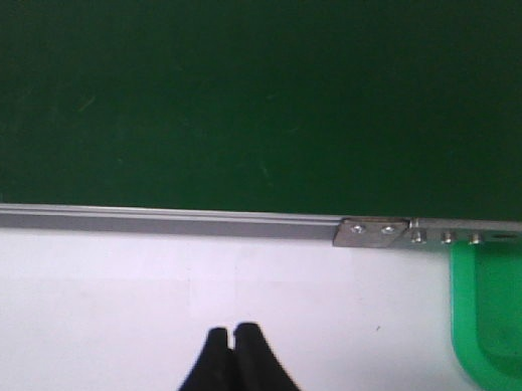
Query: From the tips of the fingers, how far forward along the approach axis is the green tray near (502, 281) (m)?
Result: 0.178 m
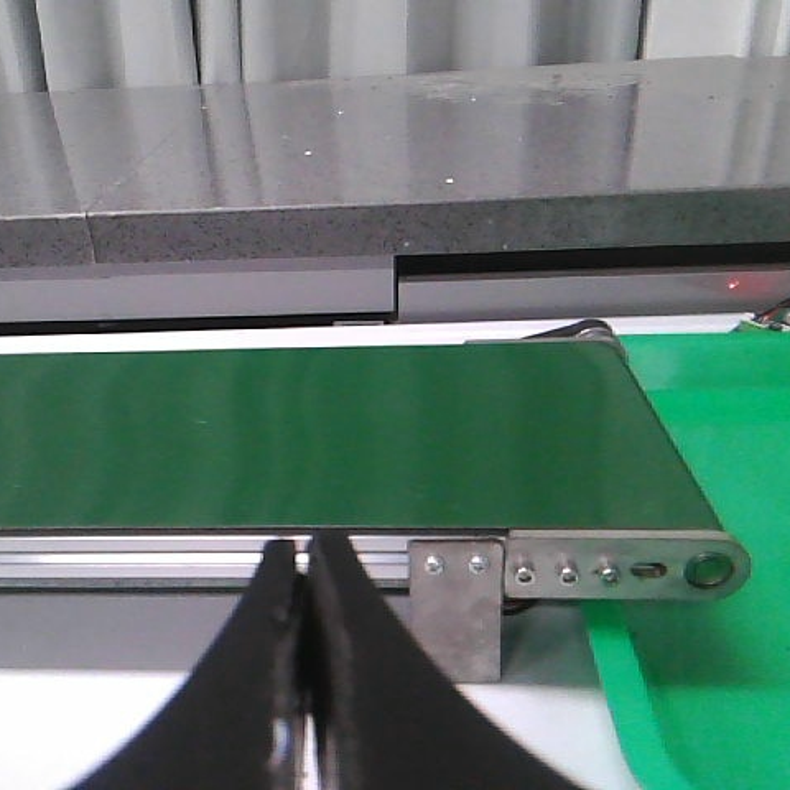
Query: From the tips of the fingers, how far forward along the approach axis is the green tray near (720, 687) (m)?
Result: 0.148 m
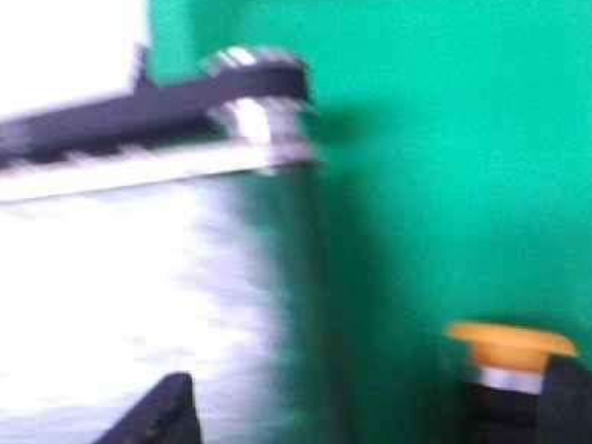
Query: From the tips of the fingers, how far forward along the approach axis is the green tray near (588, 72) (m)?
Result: 0.161 m
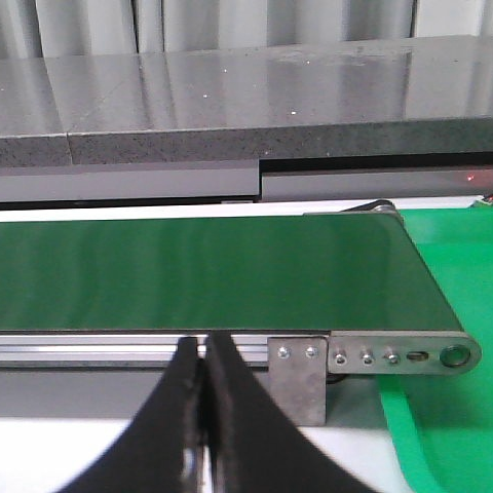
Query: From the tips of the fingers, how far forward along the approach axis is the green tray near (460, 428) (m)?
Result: 0.148 m
